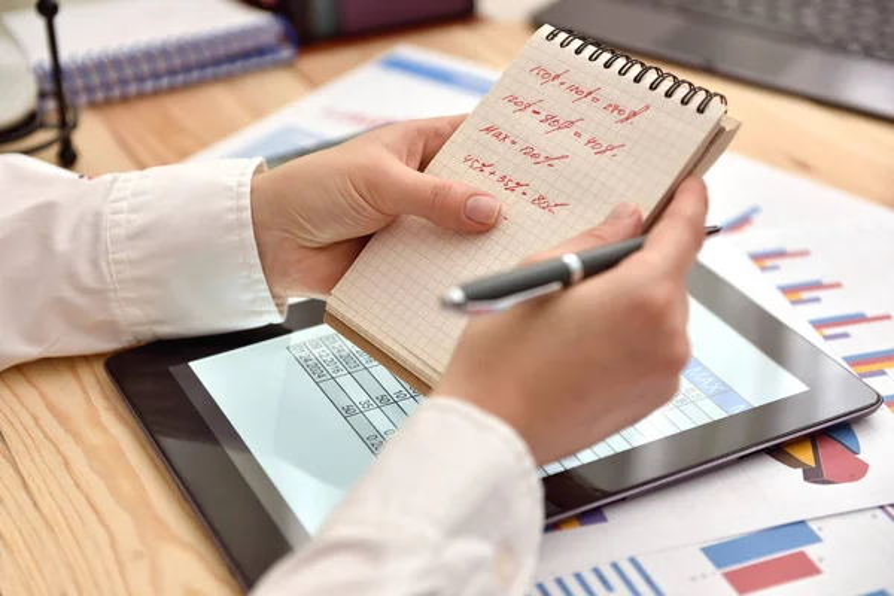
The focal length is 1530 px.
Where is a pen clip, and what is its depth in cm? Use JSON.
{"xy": [508, 300], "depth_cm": 51.0}
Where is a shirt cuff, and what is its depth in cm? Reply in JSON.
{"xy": [188, 251], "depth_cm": 65.8}
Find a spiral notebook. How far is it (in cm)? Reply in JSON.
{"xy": [541, 186], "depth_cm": 60.4}
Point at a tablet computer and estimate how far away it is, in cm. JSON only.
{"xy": [350, 407], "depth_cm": 62.1}
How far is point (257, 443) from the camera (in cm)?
60.0
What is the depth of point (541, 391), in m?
0.530
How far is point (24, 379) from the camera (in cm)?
64.7
